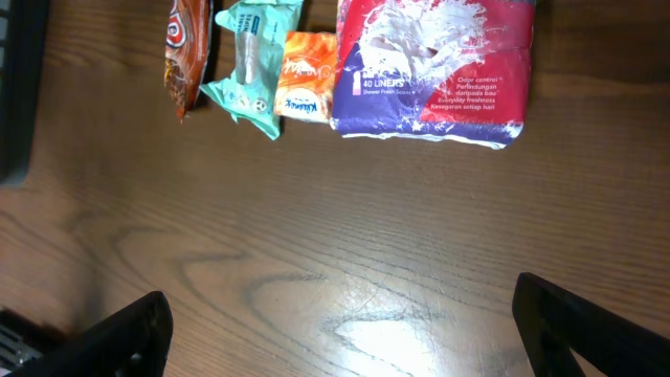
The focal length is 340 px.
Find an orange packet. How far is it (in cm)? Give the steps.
Pixel: (304, 100)
Edges: (301, 120), (311, 33)
Apparent size = √((311 − 301)² + (120 − 33)²) = 88 px
Physical size ≈ 7.2 cm
Distance from the camera = focal length × physical size ÷ apparent size = 340 × 7.2 ÷ 88 = 27.8 cm
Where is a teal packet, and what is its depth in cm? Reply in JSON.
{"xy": [262, 20], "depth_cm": 29.1}
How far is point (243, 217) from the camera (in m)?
0.348
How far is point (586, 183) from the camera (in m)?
0.236
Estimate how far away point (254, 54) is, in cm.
29.1
